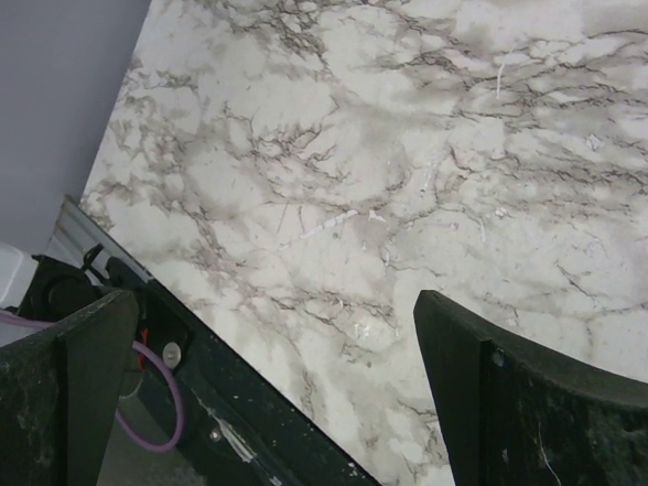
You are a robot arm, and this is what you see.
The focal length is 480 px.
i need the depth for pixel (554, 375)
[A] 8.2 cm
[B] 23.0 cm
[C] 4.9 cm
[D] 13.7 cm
A

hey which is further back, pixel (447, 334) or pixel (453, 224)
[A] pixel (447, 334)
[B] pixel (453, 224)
B

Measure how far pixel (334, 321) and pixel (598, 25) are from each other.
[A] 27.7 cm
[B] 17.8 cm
A

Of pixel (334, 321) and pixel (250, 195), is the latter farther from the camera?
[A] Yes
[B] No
A

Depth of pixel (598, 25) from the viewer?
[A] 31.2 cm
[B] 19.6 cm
A

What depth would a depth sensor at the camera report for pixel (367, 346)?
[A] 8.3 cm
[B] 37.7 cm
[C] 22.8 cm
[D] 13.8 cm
B

